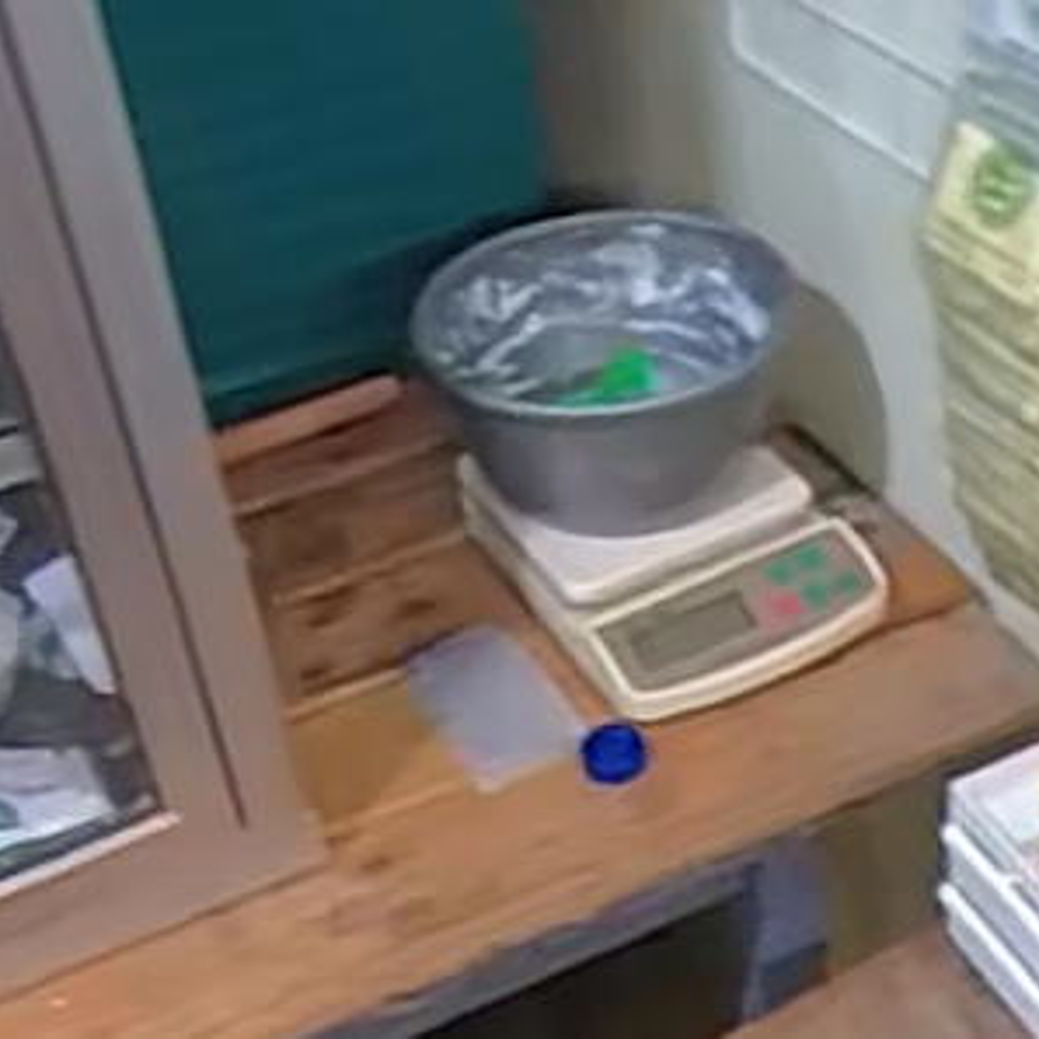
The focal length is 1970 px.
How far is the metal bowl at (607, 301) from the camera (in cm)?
104.7
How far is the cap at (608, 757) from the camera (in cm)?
95.9
